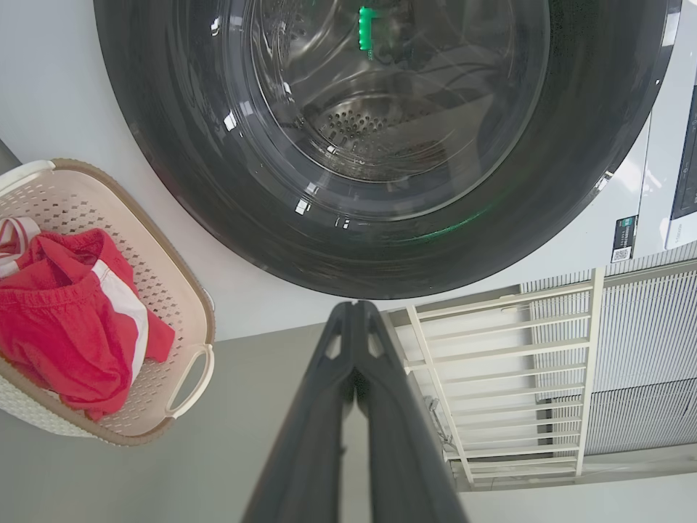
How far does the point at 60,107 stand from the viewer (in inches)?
15.61

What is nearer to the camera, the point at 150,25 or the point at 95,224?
the point at 150,25

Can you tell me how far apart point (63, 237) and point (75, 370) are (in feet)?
0.54

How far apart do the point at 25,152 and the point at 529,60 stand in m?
0.57

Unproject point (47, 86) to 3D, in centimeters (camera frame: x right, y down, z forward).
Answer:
(-33.0, -19.3, 38.6)

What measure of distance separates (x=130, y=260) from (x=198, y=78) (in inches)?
10.13

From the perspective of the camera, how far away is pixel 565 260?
44.0 centimetres

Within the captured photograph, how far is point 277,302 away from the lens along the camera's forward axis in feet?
1.66

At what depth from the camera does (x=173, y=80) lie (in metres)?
0.35

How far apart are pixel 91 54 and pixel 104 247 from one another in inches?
8.00

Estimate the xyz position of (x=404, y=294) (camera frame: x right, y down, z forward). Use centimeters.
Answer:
(7.2, 4.4, 44.6)

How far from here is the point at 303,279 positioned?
17.18 inches

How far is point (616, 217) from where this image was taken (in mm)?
410

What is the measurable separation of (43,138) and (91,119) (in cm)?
7.2

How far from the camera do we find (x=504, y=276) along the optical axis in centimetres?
46.0

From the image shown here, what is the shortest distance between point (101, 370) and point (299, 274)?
23.3cm

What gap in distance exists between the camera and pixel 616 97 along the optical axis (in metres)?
0.31

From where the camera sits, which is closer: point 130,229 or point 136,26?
point 136,26

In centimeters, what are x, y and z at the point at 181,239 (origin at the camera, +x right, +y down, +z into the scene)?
(-21.7, -2.7, 46.2)

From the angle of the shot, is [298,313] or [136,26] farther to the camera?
[298,313]

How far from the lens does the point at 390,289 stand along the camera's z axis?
0.44m
